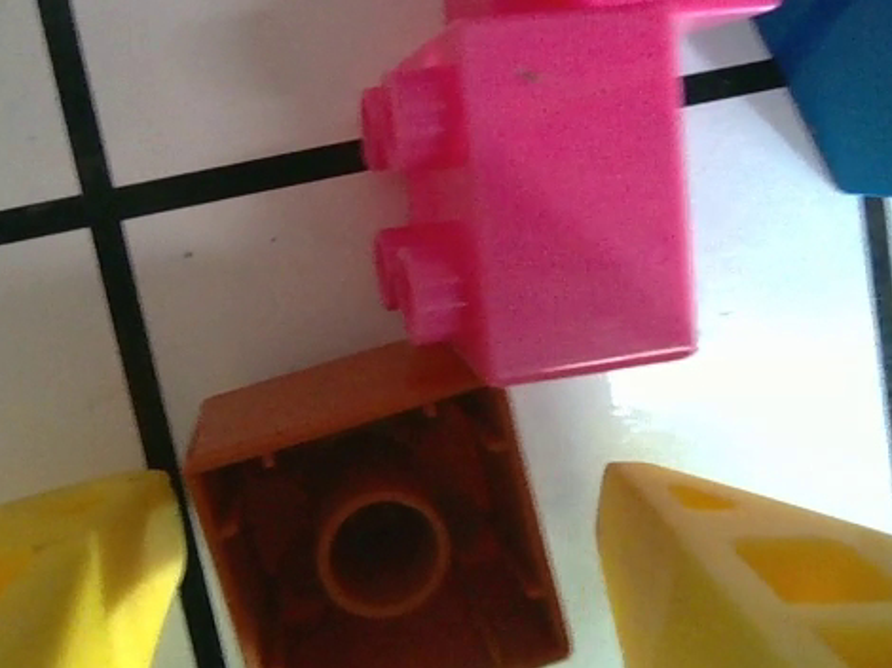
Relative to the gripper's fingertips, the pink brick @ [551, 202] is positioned 1 centimeter right, 5 centimeters up and 1 centimeter back.
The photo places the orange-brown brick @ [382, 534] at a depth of 9 centimeters.
